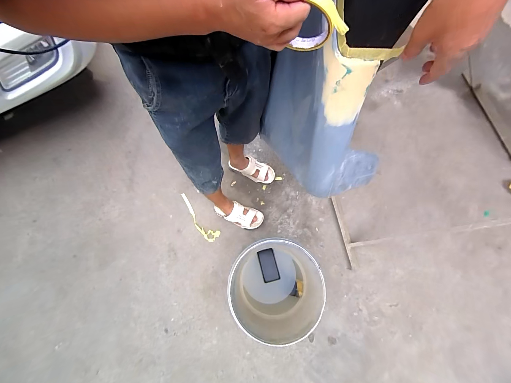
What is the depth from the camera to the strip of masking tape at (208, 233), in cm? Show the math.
Opposite edges: (180, 195), (219, 236)
Physical size across the view ≈ 28.3 cm
Size in pixels = √((219 - 180)² + (236 - 195)²) = 57 px
Focal length ≈ 220 px
Depth = focal length · physical size / size in pixels = 220 · 28.3 / 57 = 109.2 cm
